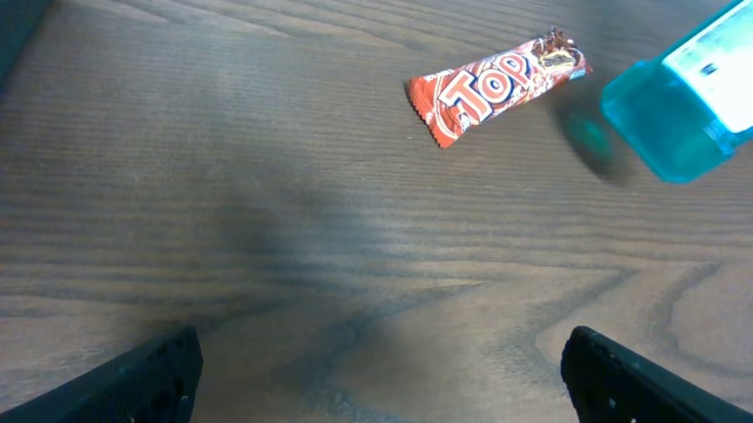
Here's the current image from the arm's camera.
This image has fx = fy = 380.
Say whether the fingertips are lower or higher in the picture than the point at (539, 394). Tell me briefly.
The fingertips are higher in the picture.
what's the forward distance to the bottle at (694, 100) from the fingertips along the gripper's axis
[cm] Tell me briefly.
14.1 centimetres or so.
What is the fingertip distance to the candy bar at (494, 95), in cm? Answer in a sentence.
It's 21.6 centimetres.
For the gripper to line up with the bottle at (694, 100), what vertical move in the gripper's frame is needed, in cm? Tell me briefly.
Roughly 3.6 centimetres up.
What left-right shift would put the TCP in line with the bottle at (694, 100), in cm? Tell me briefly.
Approximately 17.2 centimetres right.
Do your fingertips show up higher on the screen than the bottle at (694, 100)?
No.
